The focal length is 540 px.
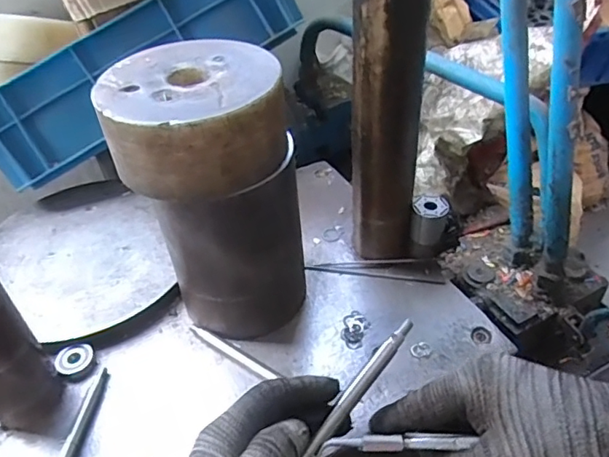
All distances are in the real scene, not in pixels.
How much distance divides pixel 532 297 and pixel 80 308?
0.527m

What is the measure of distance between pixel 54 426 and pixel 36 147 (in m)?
0.346

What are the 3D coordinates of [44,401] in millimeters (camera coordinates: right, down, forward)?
(-233, 155, 479)

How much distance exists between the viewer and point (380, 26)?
17.08 inches

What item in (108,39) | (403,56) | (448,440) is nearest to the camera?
(448,440)

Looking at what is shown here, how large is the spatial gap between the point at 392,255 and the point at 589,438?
32.5 centimetres

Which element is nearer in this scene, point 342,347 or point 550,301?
point 342,347

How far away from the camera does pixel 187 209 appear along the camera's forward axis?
16.83 inches

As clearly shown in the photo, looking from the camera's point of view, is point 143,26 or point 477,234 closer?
point 143,26

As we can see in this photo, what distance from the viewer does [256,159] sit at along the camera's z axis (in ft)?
1.358

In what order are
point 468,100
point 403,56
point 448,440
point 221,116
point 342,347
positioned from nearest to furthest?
point 448,440
point 221,116
point 403,56
point 342,347
point 468,100

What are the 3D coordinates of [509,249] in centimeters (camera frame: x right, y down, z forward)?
(26.5, 2.7, 69.2)

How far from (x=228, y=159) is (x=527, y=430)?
0.265m

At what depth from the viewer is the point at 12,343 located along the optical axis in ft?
1.441

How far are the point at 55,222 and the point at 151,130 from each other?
1.199 ft

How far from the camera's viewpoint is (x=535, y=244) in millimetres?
694

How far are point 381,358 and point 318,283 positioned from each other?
0.230 m

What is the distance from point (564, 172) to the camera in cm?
56.6

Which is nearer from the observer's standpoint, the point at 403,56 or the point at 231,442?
the point at 231,442

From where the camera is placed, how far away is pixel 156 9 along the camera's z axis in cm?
65.5

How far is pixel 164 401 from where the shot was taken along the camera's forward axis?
495 millimetres

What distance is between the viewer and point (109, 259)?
611 mm

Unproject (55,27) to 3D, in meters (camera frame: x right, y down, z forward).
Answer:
(-0.336, -0.272, 0.723)
